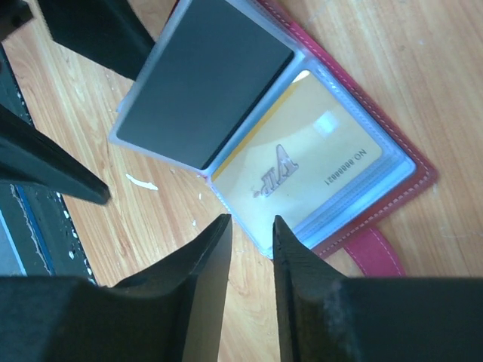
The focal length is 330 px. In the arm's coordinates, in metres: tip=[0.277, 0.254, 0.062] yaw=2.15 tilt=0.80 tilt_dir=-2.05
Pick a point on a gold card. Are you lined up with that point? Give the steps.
Gold card: pixel (306, 150)
Where the gripper would land if lowered vertically: (276, 206)
Error right in the picture ≈ 0.017 m
Error up in the picture ≈ 0.031 m
Picture right, in the arm's axes = (cos(yaw), sin(yaw)) = (cos(2.15), sin(2.15)) = (-0.547, 0.837)
Picture up, in the arm's axes = (-sin(yaw), cos(yaw)) = (-0.837, -0.547)
Move = error right × picture right + error up × picture up = 0.017 × (-0.547, 0.837) + 0.031 × (-0.837, -0.547) = (-0.035, -0.003) m
Goal = tip + move = (0.277, 0.254) + (-0.035, -0.003) = (0.242, 0.251) m
Length of the move = √((-0.035)² + (-0.003)²) = 0.035 m
Lined up (within 0.02 m)? 0.035 ≥ 0.02, so no
